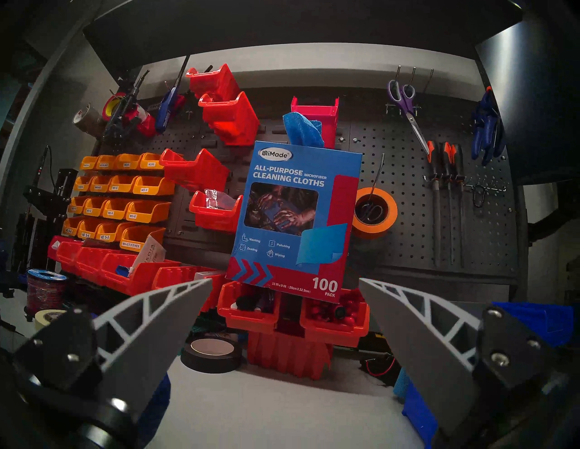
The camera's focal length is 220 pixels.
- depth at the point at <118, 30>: 58.0 cm.
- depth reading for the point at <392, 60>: 72.5 cm.
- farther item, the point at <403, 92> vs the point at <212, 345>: The point at <403, 92>.
